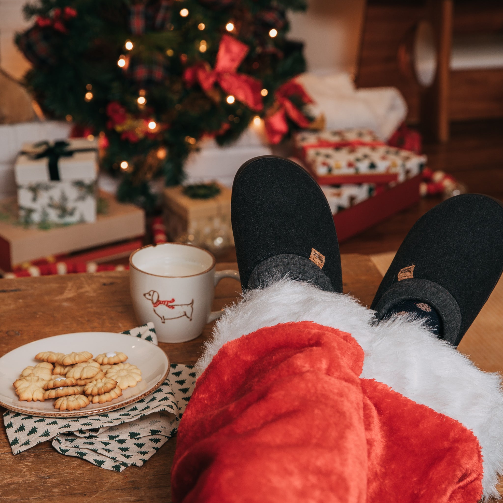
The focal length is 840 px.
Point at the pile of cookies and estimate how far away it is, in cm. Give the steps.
Location: (76, 378)
Endpoints: (13, 384), (141, 373)
Apparent size = sqrt((141 - 13)^2 + (384 - 373)^2) = 128 px
Physical size: about 13.8 cm
Depth = focal length * physical size / apparent size = 840 * 13.8 / 128 = 90.6 cm
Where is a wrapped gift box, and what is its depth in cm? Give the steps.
Location: (355, 157)
Endpoints: (296, 149), (422, 167)
Apparent size = sqrt((422 - 296)^2 + (167 - 149)^2) = 127 px
Physical size: about 32.5 cm
Depth = focal length * physical size / apparent size = 840 * 32.5 / 127 = 215.0 cm
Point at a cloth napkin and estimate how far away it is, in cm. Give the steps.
Location: (113, 425)
Endpoints: (12, 453), (189, 398)
Apparent size = sqrt((189 - 12)^2 + (453 - 398)^2) = 185 px
Physical size: about 19.2 cm
Depth = focal length * physical size / apparent size = 840 * 19.2 / 185 = 87.2 cm
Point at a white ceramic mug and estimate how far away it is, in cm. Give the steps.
Location: (174, 289)
Endpoints: (158, 245), (193, 337)
Apparent size = sqrt((193 - 158)^2 + (337 - 245)^2) = 98 px
Physical size: about 12.1 cm
Depth = focal length * physical size / apparent size = 840 * 12.1 / 98 = 103.7 cm
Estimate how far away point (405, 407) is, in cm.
80.7
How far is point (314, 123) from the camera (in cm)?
233.8
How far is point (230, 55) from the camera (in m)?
1.984
